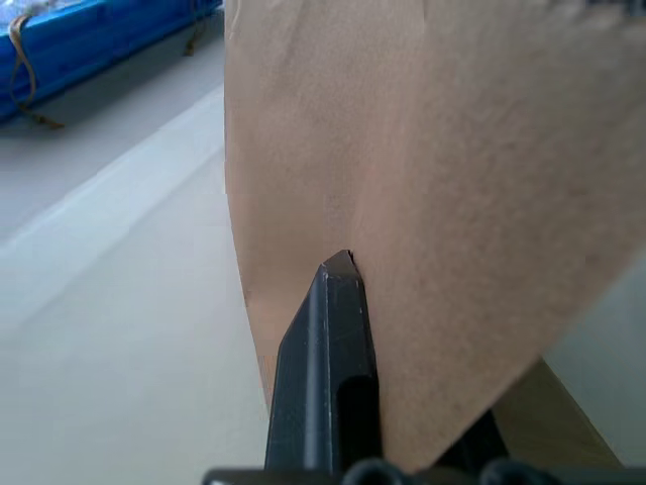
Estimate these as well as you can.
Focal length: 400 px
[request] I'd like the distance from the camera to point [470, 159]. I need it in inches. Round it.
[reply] 3 in
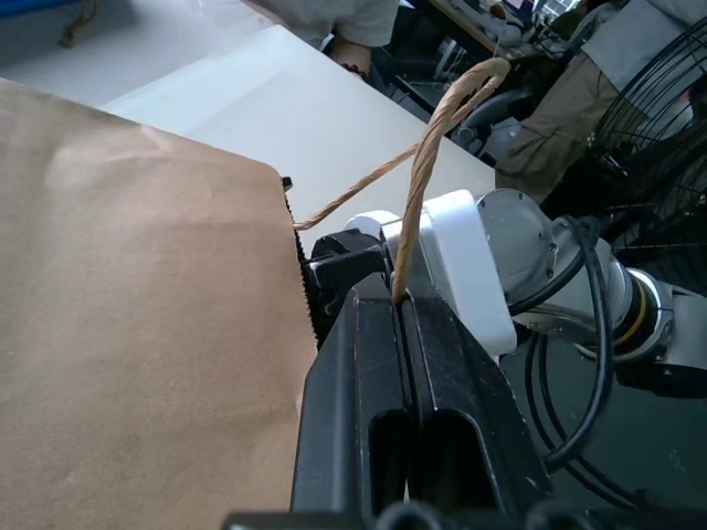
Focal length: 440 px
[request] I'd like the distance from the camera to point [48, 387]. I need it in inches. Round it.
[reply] 4 in
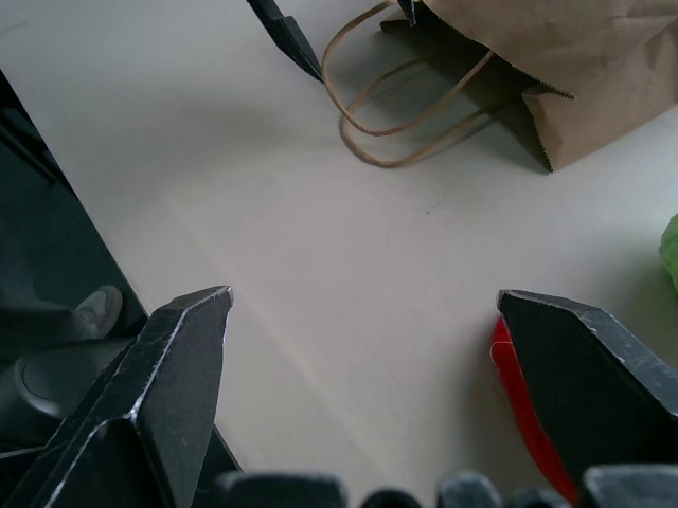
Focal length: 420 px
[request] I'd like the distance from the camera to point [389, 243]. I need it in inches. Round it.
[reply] 9 in
